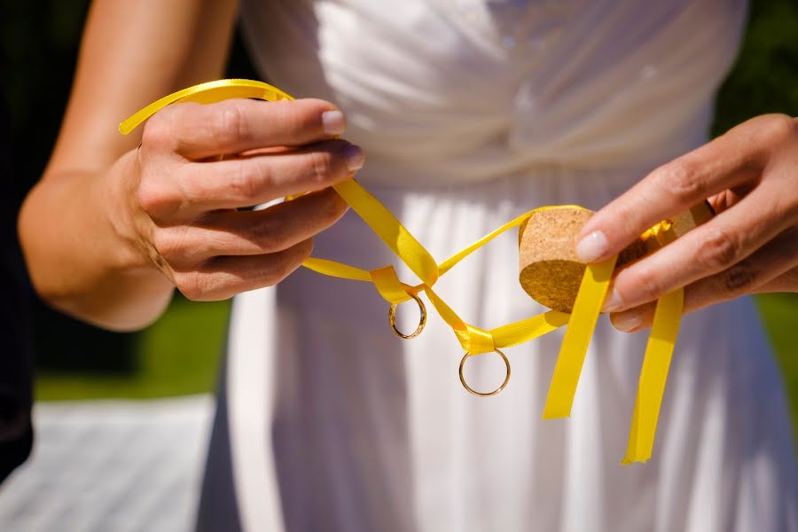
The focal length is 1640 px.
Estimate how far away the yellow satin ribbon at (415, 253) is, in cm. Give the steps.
Opposite edges: (125, 118), (671, 363)
Actual size ≈ 22.7 cm
Apparent size = √((671 - 125)² + (363 - 118)²) = 598 px
Depth = focal length × actual size / apparent size = 1640 × 22.7 / 598 = 62.3 cm
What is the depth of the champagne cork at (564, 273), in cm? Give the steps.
Opposite edges: (544, 306), (705, 201)
Actual size ≈ 7.3 cm
Apparent size = √((705 - 544)² + (306 - 201)²) = 192 px
Depth = focal length × actual size / apparent size = 1640 × 7.3 / 192 = 62.4 cm
